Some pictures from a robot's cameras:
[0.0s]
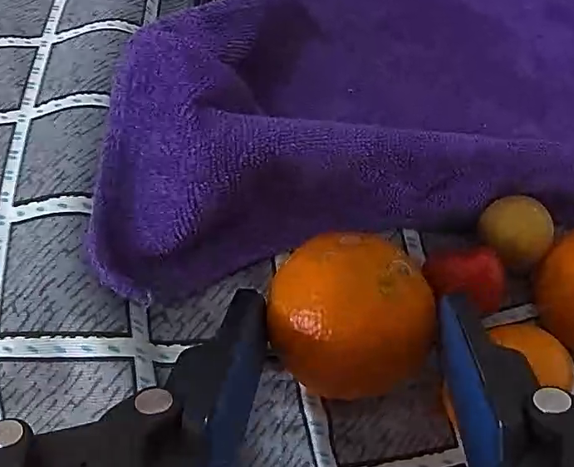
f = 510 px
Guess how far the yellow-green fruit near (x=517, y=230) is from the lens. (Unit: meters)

The yellow-green fruit near (x=517, y=230) has a depth from the camera of 0.140 metres.

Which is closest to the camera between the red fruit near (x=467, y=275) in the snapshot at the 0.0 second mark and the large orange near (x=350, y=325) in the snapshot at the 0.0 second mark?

When the red fruit near (x=467, y=275) in the snapshot at the 0.0 second mark and the large orange near (x=350, y=325) in the snapshot at the 0.0 second mark are compared by distance to the camera, the closer is the large orange.

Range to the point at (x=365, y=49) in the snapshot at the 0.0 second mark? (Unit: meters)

Along the camera's viewing axis, the point at (x=365, y=49) in the snapshot at the 0.0 second mark is 0.193 metres out.

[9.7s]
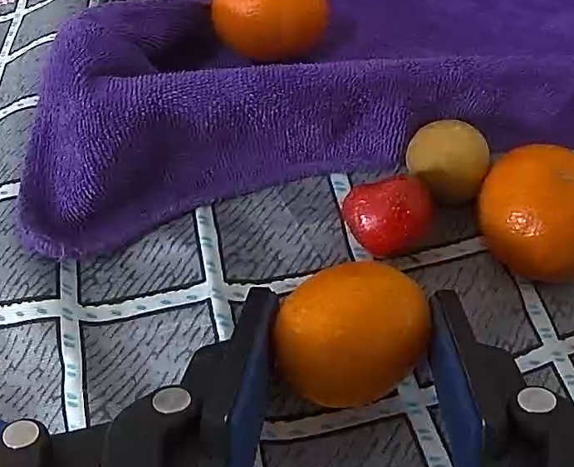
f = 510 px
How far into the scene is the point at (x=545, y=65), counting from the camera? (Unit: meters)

In this image, the depth of the point at (x=545, y=65) is roughly 0.134 metres.

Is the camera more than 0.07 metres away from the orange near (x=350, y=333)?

Yes

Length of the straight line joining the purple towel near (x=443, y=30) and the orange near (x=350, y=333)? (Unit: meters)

The actual distance between the purple towel near (x=443, y=30) and the orange near (x=350, y=333) is close to 0.146 metres.

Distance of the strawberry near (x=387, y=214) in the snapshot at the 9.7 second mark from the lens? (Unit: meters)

Along the camera's viewing axis, the strawberry near (x=387, y=214) in the snapshot at the 9.7 second mark is 0.125 metres out.

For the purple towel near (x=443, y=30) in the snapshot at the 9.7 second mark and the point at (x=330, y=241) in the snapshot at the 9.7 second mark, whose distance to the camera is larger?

Between the purple towel near (x=443, y=30) in the snapshot at the 9.7 second mark and the point at (x=330, y=241) in the snapshot at the 9.7 second mark, the greater distance from the camera belongs to the purple towel near (x=443, y=30) in the snapshot at the 9.7 second mark.

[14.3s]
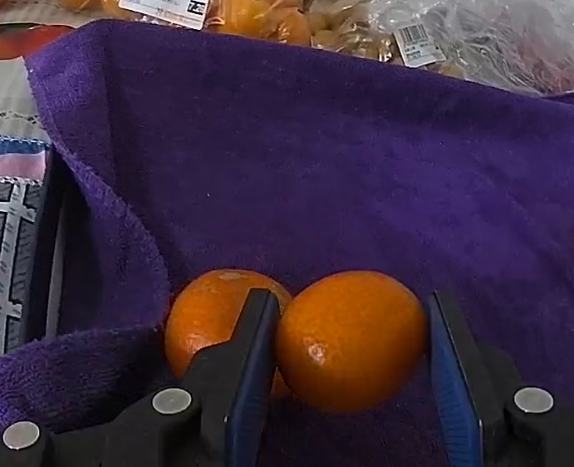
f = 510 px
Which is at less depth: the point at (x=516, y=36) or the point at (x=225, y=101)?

Looking at the point at (x=516, y=36) and the point at (x=225, y=101), the camera sits closer to the point at (x=225, y=101).

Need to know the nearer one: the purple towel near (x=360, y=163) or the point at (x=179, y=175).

Between the purple towel near (x=360, y=163) and the point at (x=179, y=175), the one closer to the camera is the point at (x=179, y=175).

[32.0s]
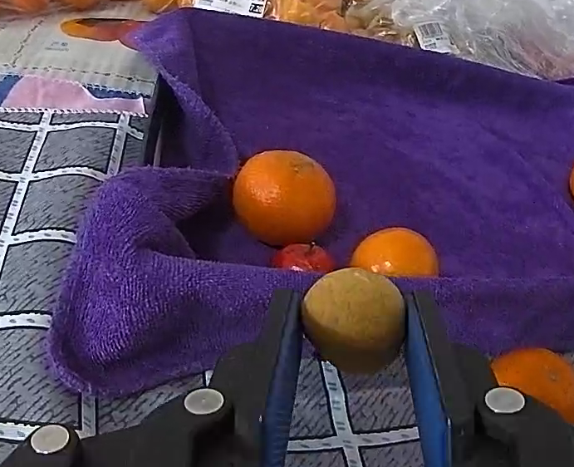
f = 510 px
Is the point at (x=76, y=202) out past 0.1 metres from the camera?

Yes

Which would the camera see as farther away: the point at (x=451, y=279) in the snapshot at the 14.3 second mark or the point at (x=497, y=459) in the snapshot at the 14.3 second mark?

Of the point at (x=451, y=279) in the snapshot at the 14.3 second mark and the point at (x=497, y=459) in the snapshot at the 14.3 second mark, the one with the larger depth is the point at (x=451, y=279) in the snapshot at the 14.3 second mark.

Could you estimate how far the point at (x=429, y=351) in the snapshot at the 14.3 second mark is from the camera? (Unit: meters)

The z-distance from the camera to the point at (x=429, y=351) in the snapshot at the 14.3 second mark is 0.114 metres.

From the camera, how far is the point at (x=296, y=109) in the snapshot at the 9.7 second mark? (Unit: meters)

In camera coordinates, the point at (x=296, y=109) in the snapshot at the 9.7 second mark has a depth of 0.130 metres.

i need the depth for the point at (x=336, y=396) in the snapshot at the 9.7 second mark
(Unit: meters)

From where the picture was taken, the point at (x=336, y=396) in the snapshot at the 9.7 second mark is about 0.106 metres away.

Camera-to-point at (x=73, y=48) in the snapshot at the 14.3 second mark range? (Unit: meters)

The distance between the lens and the point at (x=73, y=48) in the snapshot at the 14.3 second mark is 0.186 metres.

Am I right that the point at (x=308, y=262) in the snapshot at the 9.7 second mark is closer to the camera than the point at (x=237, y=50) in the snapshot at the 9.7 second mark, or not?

Yes

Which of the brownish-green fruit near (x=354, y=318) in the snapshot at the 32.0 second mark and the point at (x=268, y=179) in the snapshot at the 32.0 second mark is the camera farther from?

Looking at the brownish-green fruit near (x=354, y=318) in the snapshot at the 32.0 second mark and the point at (x=268, y=179) in the snapshot at the 32.0 second mark, the one further back is the point at (x=268, y=179) in the snapshot at the 32.0 second mark.

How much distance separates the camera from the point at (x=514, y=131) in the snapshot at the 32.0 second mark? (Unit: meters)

Relative to the camera, the point at (x=514, y=131) in the snapshot at the 32.0 second mark sits at a depth of 0.333 metres.

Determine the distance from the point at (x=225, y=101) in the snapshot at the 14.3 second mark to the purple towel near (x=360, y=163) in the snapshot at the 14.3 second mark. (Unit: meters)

The segment joining the point at (x=225, y=101) in the snapshot at the 14.3 second mark and the purple towel near (x=360, y=163) in the snapshot at the 14.3 second mark has a length of 0.071 metres.

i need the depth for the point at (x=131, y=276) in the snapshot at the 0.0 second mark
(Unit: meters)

The point at (x=131, y=276) in the snapshot at the 0.0 second mark lies at roughly 0.124 metres from the camera.

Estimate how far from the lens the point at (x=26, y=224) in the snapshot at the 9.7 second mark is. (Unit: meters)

The camera is separated from the point at (x=26, y=224) in the snapshot at the 9.7 second mark by 0.126 metres.

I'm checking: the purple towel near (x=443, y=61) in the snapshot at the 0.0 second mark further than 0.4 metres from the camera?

No

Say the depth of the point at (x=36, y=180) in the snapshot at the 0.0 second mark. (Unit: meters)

In camera coordinates, the point at (x=36, y=180) in the snapshot at the 0.0 second mark has a depth of 0.136 metres.

